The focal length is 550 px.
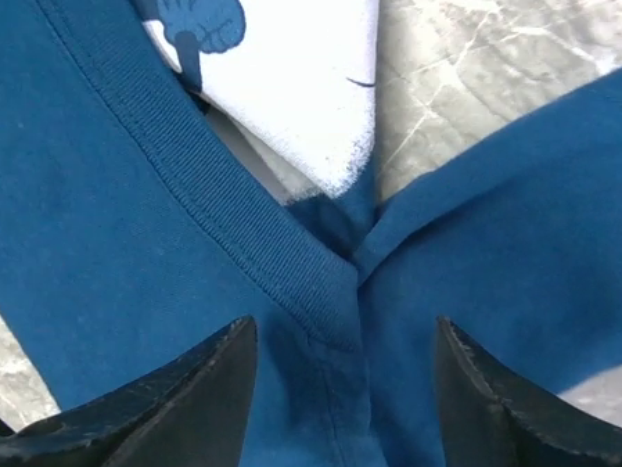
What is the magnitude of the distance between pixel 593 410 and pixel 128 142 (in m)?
0.185

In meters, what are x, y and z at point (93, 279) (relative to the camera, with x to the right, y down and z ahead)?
(-0.071, 0.015, 0.183)

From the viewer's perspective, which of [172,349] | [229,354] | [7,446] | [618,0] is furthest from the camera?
[172,349]

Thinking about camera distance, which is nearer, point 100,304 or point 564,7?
point 564,7

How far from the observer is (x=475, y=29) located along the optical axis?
0.157m

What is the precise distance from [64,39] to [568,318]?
0.170 m

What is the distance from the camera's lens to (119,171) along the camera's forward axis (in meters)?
0.167

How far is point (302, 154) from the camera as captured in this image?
0.156 meters

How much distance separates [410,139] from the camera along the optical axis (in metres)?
0.172

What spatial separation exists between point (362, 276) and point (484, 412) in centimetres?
8.6

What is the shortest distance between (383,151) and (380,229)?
0.029 meters

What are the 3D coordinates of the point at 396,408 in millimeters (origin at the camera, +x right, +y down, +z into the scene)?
(30, 61, 186)

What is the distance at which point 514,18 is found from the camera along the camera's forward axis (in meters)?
0.154

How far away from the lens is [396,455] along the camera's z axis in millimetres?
190

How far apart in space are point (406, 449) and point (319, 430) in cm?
4.2

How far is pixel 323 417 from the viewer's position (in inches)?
6.58

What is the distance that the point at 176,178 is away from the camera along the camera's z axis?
15.9 centimetres

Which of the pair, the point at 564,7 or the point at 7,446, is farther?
the point at 564,7

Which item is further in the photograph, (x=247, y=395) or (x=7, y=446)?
(x=247, y=395)

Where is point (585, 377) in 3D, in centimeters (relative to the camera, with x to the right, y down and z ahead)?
(9.0, 4.7, 16.8)

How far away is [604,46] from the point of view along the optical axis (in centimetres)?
15.1

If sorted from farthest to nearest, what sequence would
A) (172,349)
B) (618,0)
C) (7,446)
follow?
1. (172,349)
2. (618,0)
3. (7,446)

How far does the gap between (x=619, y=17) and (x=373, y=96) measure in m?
0.073
